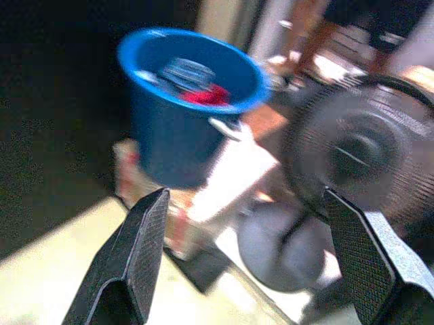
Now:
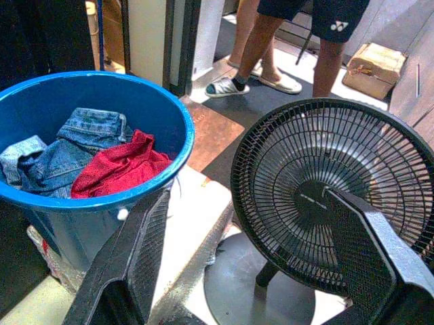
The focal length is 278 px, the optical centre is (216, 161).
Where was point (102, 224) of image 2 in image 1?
[197, 130]
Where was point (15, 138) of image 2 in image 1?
[138, 68]
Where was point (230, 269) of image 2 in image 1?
[259, 225]
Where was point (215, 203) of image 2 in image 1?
[259, 162]
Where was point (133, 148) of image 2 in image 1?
[212, 96]
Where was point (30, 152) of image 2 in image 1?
[147, 78]
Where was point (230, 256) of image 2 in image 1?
[259, 215]
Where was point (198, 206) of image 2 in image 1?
[245, 161]
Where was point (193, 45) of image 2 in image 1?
[255, 36]
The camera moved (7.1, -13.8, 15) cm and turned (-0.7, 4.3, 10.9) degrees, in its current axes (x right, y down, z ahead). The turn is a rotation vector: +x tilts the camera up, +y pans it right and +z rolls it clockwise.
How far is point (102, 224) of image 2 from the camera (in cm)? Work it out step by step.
In image 1: (197, 130)
Lens distortion: small
Corrected for the turn = (197, 130) rotated by (0.7, -4.3, -10.9) degrees = (170, 132)
Disparity in y = 132 − 224 = -92 px
Pixels from centre = 132 − 161 = -29 px
Depth = (focal length × move down − pixels from centre × move ahead) / disparity = (278 × (-13.8) − (-29) × 15) / (-92) = (-3836.4 − (-435)) / (-92) = -3401.4 / (-92) = 37.0 cm
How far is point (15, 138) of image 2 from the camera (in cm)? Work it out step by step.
In image 1: (138, 68)
Lens distortion: small
Corrected for the turn = (138, 68) rotated by (0.7, -4.3, -10.9) degrees = (98, 81)
Disparity in x = 98 − 15 = 83 px
Pixels from centre = 98 − 216 = -118 px
Depth = (focal length × move right − pixels from centre × move ahead) / disparity = (278 × 7.1 − (-118) × 15) / 83 = (1973.8 − (-1770)) / 83 = 3743.8 / 83 = 45.1 cm
